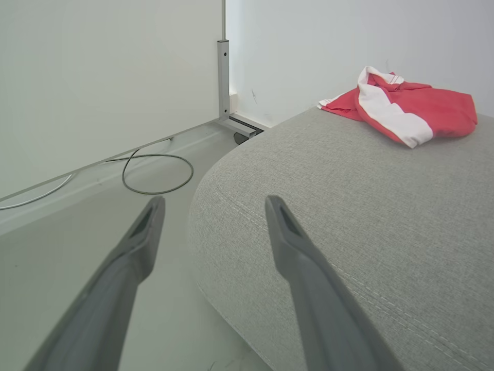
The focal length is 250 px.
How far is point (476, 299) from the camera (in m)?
0.18
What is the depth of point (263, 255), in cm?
26.8
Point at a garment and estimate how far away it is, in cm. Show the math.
Pixel: (402, 108)
Edges: (342, 94), (473, 130)
Span in pixels = sqrt((473 - 342)**2 + (130 - 94)**2) = 136 px
Real span ~ 19.5 cm
Distance from the camera = focal length * real span / span in pixels = 250 * 19.5 / 136 = 35.8 cm
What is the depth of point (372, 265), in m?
0.21
